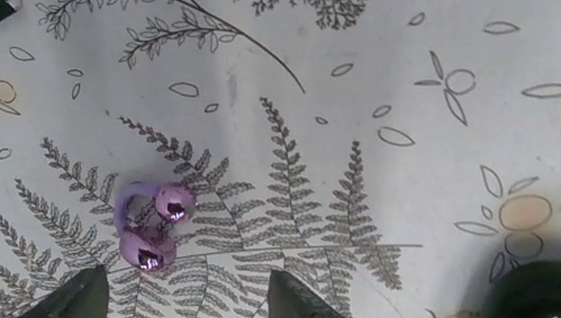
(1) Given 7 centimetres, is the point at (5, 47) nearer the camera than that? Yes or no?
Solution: no
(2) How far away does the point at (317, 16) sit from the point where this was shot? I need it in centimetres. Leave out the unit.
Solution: 15.1
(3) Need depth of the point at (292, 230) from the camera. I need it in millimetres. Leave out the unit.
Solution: 174
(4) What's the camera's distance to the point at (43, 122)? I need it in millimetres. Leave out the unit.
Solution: 170
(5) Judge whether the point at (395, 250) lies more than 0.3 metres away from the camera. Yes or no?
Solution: no
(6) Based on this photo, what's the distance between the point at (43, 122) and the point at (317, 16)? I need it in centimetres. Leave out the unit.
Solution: 8.8
